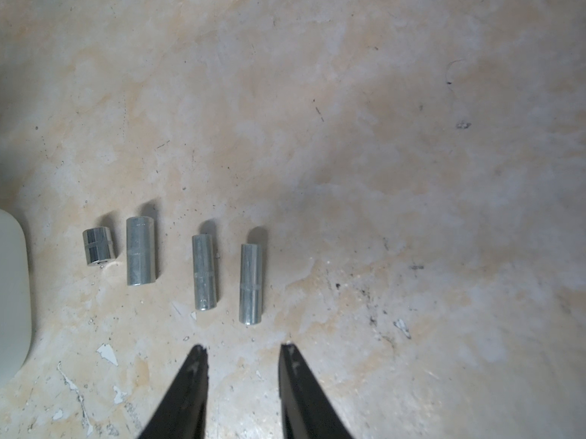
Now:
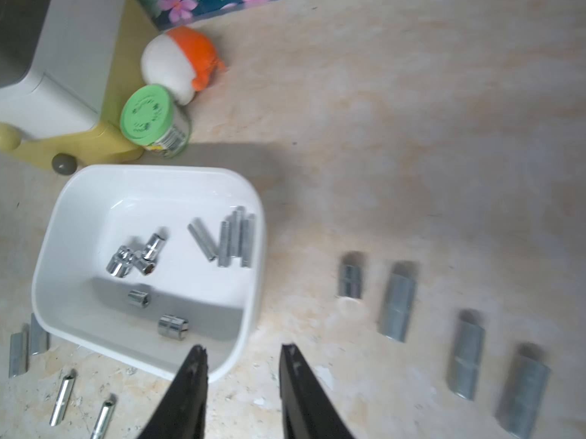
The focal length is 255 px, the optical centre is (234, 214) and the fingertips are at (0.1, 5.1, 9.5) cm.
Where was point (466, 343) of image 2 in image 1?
[195, 255]
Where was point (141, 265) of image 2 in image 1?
out of view
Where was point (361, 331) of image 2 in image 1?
[128, 290]
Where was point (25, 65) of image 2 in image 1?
out of view
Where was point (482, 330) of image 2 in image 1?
[209, 236]
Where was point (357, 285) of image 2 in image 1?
[106, 246]
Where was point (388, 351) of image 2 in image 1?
[153, 297]
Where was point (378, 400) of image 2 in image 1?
[154, 352]
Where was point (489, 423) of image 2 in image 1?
[237, 322]
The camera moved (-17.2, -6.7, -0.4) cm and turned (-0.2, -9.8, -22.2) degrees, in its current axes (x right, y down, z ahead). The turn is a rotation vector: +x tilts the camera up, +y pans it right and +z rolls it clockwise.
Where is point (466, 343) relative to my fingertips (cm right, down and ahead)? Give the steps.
Match in image 1: (195, 255)
Lens distortion: small
With the camera's turn undone = (195, 255) rotated by (0.2, 9.8, 22.2) degrees = (226, 244)
Disparity in x = 226 - 466 = -240 px
Pixels from centre = 226 - 234 = -8 px
Depth = (focal length * move right - pixels from centre * move ahead) / disparity = (255 * (-17.2) - (-8) * (-0.4)) / (-240) = (-4386 - 3.2) / (-240) = -4389.2 / (-240) = 18.3 cm
Right of the camera ≈ 16.7 cm
Down from the camera ≈ 8.7 cm
Offset = (right, down, depth) - fingertips = (16.7, 8.7, 18.3) - (0.1, 5.1, 9.5) = (16.6, 3.6, 8.8) cm
Between the fingers? no
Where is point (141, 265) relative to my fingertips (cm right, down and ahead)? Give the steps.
Match in image 1: out of view, so can't triangulate
Depth ≈ 29.1 cm
Right of the camera ≈ -10.7 cm
Down from the camera ≈ 5.4 cm
Offset = (right, down, depth) - fingertips = (-10.7, 5.4, 29.1) - (0.1, 5.1, 9.5) = (-10.8, 0.3, 19.6) cm
Between the fingers? no
